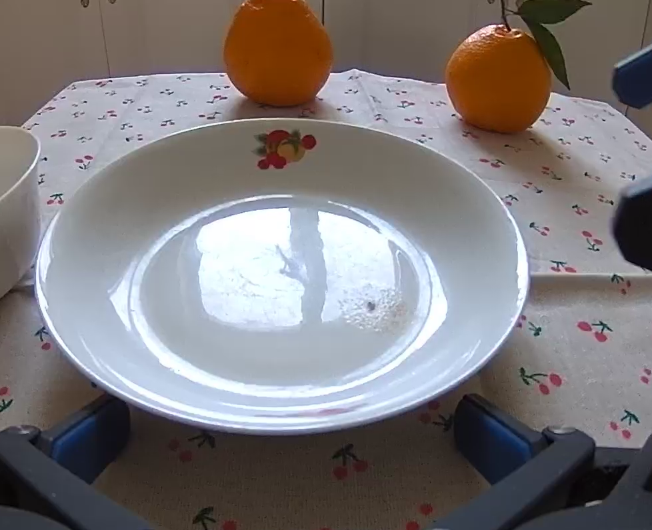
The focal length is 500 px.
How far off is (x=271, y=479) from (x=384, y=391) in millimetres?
43

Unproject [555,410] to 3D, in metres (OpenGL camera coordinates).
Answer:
(0.082, -0.050, -0.158)

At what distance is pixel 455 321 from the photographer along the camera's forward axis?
17.1cm

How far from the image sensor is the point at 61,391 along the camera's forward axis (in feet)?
0.51

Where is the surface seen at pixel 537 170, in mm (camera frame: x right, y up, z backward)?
(143, 64, -310)

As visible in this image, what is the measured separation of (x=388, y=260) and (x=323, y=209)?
0.04m

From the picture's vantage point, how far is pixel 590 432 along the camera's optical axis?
0.15m

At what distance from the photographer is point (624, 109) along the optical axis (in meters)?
1.04

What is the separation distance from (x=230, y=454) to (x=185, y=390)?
2.4 centimetres

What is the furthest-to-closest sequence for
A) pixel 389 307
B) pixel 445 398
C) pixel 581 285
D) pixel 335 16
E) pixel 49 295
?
pixel 335 16 → pixel 581 285 → pixel 389 307 → pixel 445 398 → pixel 49 295

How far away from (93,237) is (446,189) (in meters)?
0.15

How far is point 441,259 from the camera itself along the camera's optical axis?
200 mm

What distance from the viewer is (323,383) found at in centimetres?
15.9

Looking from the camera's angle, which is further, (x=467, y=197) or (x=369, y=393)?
(x=467, y=197)

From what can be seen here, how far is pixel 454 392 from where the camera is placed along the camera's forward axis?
0.534 ft

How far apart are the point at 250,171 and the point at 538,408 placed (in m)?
0.17

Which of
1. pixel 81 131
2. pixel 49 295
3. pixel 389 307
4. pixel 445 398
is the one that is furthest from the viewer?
pixel 81 131

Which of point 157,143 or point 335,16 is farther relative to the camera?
point 335,16

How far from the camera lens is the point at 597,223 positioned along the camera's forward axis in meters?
0.26

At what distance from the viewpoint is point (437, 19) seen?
92.8cm

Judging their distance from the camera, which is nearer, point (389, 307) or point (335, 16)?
point (389, 307)

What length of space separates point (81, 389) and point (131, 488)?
45 mm

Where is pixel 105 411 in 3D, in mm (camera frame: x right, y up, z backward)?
(-57, -38, -117)
